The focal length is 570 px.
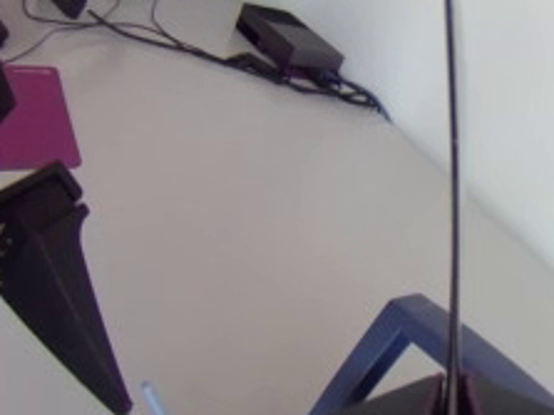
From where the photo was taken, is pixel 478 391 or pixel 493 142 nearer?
pixel 478 391

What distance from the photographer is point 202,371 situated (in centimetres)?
40.6

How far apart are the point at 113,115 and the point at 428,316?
1.900 feet

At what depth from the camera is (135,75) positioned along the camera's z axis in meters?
0.796

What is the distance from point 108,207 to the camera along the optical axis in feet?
1.749

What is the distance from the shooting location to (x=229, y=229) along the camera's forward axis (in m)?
0.565

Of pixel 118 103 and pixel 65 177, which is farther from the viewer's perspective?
pixel 118 103

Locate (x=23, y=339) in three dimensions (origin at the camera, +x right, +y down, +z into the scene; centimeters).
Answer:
(-19.1, 8.8, 37.7)

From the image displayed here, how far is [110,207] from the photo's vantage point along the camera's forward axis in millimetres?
535

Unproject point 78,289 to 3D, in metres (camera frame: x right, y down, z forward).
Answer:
(-0.080, 0.030, 0.212)

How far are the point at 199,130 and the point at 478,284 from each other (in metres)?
0.395

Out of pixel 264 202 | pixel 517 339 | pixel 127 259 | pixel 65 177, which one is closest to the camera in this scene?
pixel 65 177

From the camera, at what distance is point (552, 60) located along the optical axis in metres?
0.712

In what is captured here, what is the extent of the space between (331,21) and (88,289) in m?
1.019

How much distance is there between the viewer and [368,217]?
26.54 inches

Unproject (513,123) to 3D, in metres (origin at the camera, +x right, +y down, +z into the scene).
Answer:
(0.341, -0.128, 0.772)

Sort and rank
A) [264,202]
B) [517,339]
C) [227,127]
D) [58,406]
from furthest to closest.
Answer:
[227,127] → [264,202] → [517,339] → [58,406]

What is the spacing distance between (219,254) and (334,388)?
31.6cm

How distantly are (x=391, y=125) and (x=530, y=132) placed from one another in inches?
10.89

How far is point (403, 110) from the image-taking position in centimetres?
95.8

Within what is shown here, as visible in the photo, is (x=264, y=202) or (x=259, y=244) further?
(x=264, y=202)

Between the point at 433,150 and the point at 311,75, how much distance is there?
0.864 feet

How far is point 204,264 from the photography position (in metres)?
0.509
